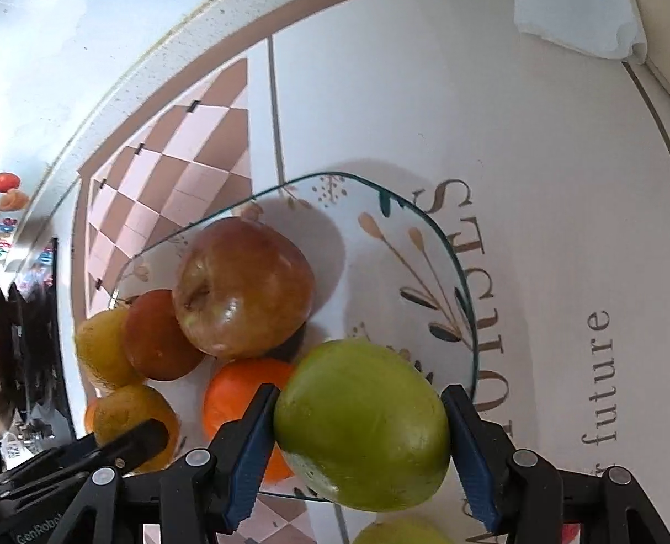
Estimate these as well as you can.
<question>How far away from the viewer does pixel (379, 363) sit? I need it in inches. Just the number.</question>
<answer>3.6</answer>
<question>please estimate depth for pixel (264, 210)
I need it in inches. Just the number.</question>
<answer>6.9</answer>
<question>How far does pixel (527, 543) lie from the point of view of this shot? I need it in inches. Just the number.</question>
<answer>1.5</answer>
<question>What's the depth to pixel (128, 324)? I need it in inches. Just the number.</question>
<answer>6.7</answer>
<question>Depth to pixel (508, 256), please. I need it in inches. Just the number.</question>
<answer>5.7</answer>
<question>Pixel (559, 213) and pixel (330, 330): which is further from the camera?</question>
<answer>pixel (330, 330)</answer>
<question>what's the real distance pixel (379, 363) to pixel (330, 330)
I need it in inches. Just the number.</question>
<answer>3.2</answer>
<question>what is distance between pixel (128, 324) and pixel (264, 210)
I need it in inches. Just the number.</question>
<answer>4.0</answer>
